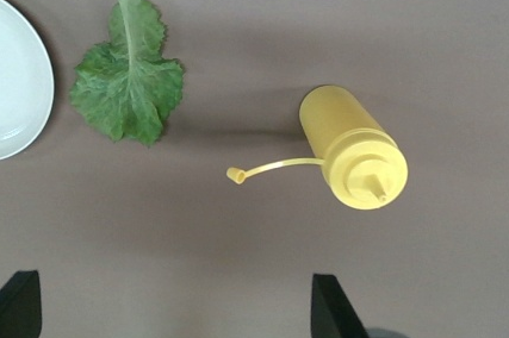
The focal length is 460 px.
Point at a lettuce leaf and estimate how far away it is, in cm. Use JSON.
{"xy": [128, 88], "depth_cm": 49.7}
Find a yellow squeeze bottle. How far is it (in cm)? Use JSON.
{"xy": [364, 163], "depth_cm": 35.2}
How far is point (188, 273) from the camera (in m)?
0.593
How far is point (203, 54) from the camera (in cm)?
50.2
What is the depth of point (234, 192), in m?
0.554
